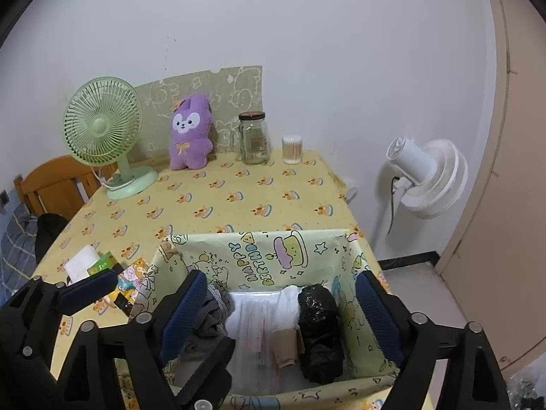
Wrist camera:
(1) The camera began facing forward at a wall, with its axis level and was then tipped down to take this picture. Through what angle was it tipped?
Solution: 33°
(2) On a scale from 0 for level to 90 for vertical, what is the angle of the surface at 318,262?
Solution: 83°
